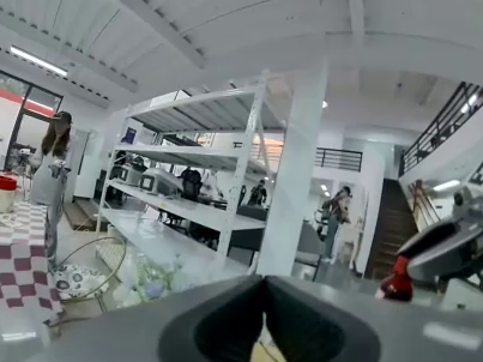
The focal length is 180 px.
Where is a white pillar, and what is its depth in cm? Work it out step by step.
Location: (294, 179)
Opposite edges: (281, 164), (311, 170)
Apparent span = √((311 − 281)² + (170 − 164)²) = 31 px
Physical span ≈ 24.1 cm
Distance = focal length × physical span ÷ apparent span = 180 × 24.1 ÷ 31 = 139.9 cm
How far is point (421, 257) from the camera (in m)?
0.16
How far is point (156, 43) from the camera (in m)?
1.88
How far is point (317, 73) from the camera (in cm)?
138.9
